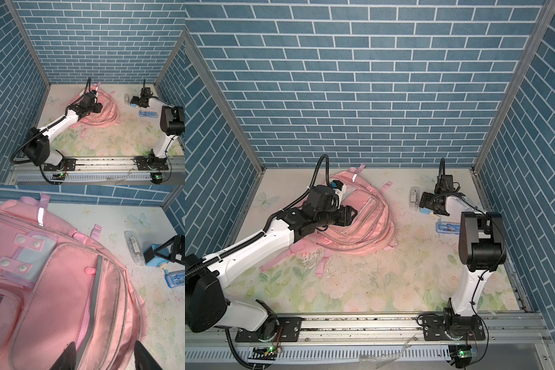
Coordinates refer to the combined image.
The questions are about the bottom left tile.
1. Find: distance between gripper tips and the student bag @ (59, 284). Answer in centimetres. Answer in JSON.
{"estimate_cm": 14.8}
